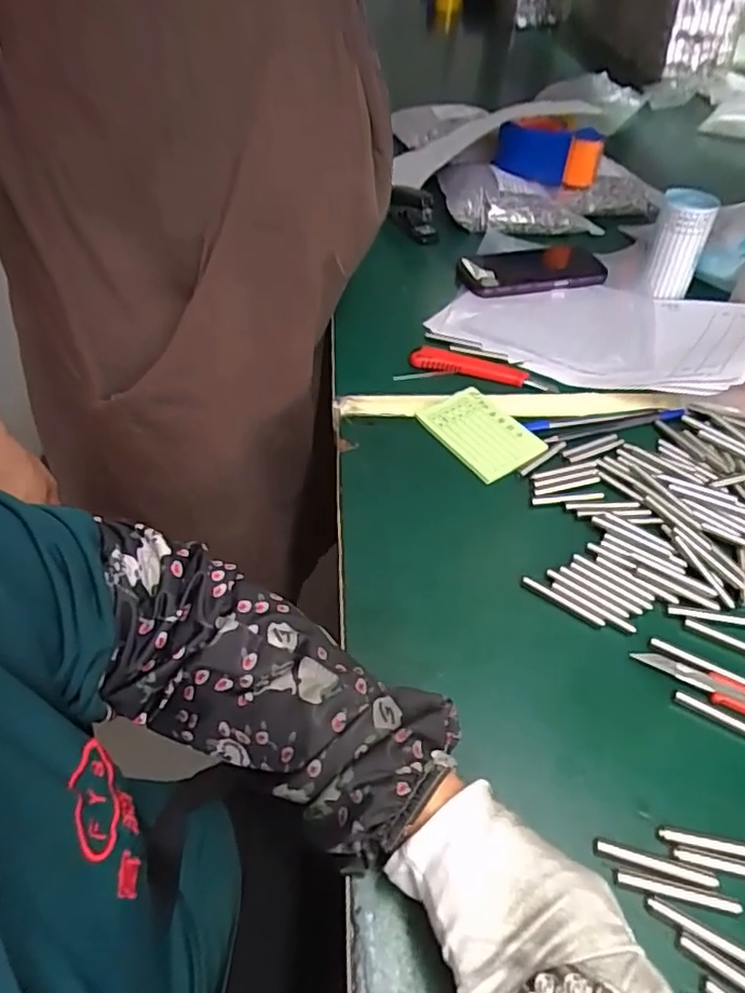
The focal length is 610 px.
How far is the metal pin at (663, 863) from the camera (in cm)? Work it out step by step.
Edge pixels: (593, 845), (719, 885)
Real span parallel to the image plane ≈ 6.6 cm
Span in the image = sqrt((719 - 593)^2 + (885 - 845)^2) = 132 px
Depth = focal length * real span / span in the image = 610 * 6.6 / 132 = 30.5 cm
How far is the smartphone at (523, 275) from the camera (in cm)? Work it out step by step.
Edge pixels: (457, 279), (601, 263)
Real span parallel to the image plane ≈ 17.2 cm
Span in the image = sqrt((601 - 457)^2 + (279 - 263)^2) = 145 px
Depth = focal length * real span / span in the image = 610 * 17.2 / 145 = 72.4 cm
